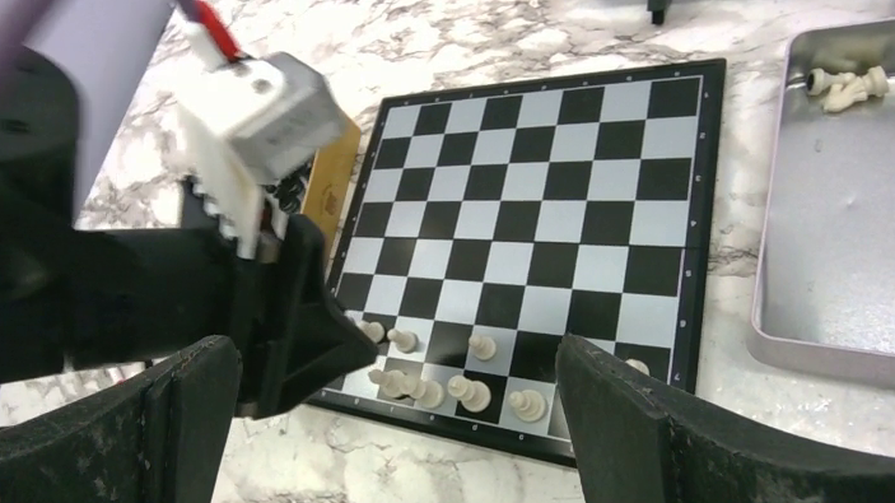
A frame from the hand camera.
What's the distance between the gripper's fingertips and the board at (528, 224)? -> 26.6 centimeters
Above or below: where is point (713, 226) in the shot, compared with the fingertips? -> Above
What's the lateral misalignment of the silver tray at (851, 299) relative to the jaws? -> Right by 24.5 centimeters
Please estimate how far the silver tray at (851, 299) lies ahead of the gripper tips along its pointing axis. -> 10.1 centimeters
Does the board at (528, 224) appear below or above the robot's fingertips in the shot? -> Above
